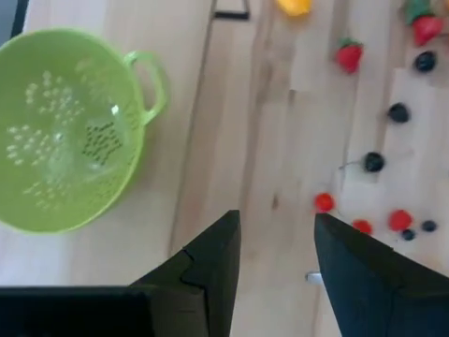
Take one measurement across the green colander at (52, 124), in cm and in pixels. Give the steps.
Physical span ≈ 15.2 cm
Edge pixels: (8, 225), (92, 36)
Apparent span = √((92 − 8)² + (225 − 36)²) = 207 px
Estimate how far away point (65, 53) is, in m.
0.249
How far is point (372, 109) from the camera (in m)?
0.401
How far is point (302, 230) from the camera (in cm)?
39.9
